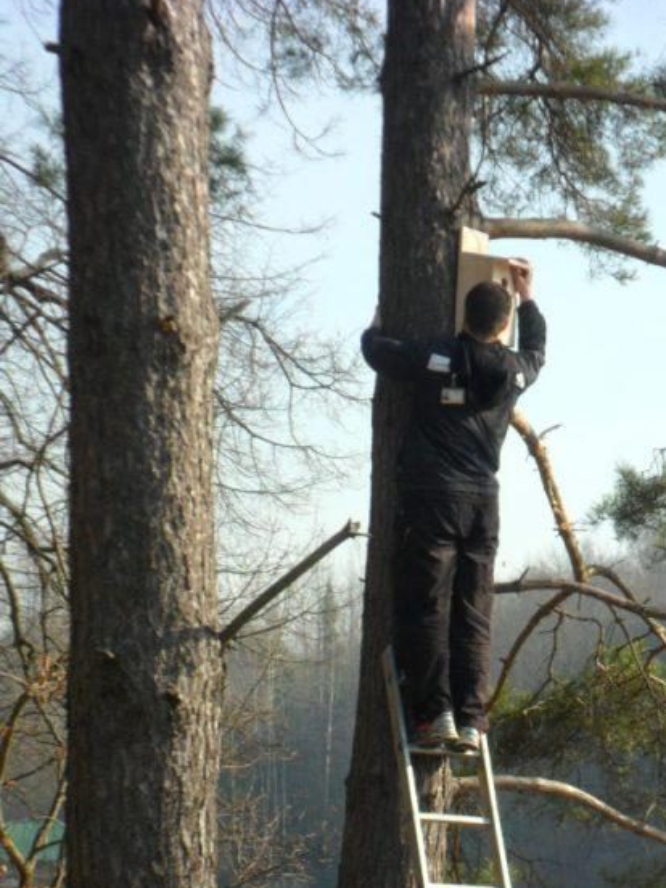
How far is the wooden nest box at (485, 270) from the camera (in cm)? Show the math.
Endpoints: (464, 225), (461, 329)
Real size: about 32.0 cm
Size in the image = sqrt((464 - 461)^2 + (329 - 225)^2) = 104 px
Focal length: about 3270 px
Distance = focal length * real size / size in the image = 3270 * 32.0 / 104 = 1006.2 cm
